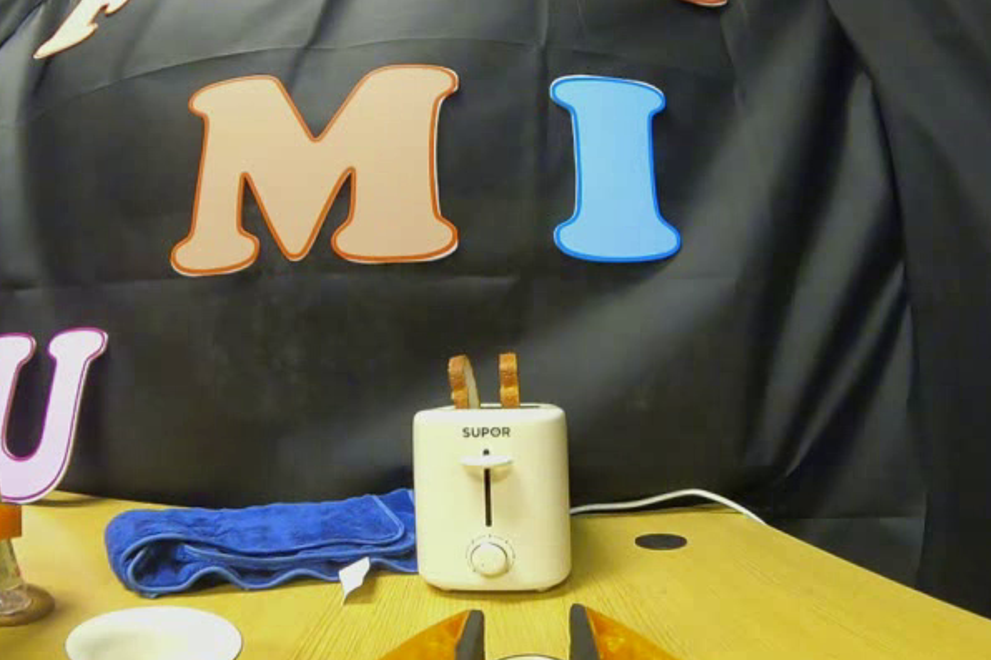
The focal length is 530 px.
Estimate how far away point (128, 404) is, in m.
0.644
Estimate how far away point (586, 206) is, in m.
0.655
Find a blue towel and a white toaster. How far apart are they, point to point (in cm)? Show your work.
Blue towel: at (263, 544), depth: about 45.1 cm
White toaster: at (493, 453), depth: about 41.2 cm
Difference in the image plane: about 25.7 cm
Depth difference = 45.1 - 41.2 = 3.9 cm
Total distance = sqrt(difference in the image plane^2 + depth difference^2) = sqrt(25.7^2 + 3.9^2) = 26.0 cm
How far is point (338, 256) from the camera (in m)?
0.636
